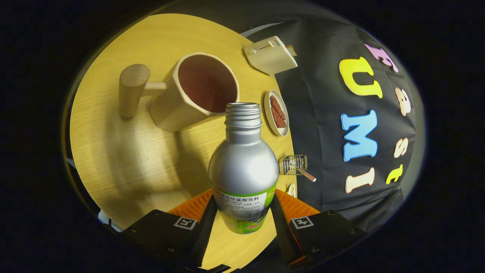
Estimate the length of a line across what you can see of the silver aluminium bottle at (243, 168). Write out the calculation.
Actual size: about 5.7 cm
Opposite edges: (208, 168), (278, 168)
Size in the image = 278 - 208 = 70 px
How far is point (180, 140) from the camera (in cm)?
20.8
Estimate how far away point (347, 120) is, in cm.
53.8
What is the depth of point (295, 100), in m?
0.681
